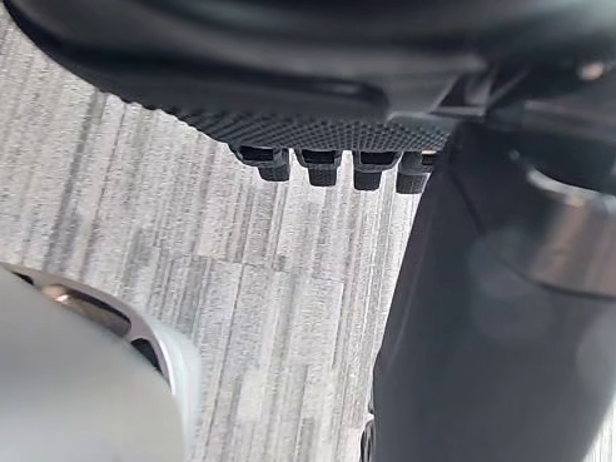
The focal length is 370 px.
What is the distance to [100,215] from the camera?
1.834 feet

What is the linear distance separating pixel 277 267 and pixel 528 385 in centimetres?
60.9

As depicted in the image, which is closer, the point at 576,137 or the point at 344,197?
the point at 576,137

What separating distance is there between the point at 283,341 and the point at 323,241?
0.188 meters

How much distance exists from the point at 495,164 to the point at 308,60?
2.9 centimetres

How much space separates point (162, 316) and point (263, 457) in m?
0.287

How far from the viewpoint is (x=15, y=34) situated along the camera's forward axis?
1.777ft

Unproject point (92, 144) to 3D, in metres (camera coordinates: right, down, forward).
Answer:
(-0.295, -0.119, 0.560)

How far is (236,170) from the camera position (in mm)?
630

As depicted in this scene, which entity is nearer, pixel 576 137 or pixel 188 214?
pixel 576 137

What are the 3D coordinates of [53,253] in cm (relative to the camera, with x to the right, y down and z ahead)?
(-33.1, 3.0, 53.8)

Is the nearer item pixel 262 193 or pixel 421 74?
pixel 421 74

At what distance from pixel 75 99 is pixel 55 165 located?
9.6 cm

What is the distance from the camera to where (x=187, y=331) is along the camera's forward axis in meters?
0.590

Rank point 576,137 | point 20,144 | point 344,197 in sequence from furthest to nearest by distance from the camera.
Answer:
point 344,197, point 20,144, point 576,137

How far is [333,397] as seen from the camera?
67.5 centimetres

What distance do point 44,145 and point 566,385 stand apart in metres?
0.640

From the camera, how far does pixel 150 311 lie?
1.879 ft

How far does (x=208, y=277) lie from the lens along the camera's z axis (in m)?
0.606

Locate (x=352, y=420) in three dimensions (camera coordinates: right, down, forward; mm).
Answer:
(84, 353, 688)

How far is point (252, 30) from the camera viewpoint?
48 mm

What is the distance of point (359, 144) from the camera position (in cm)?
8.7

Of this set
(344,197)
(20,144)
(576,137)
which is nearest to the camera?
(576,137)
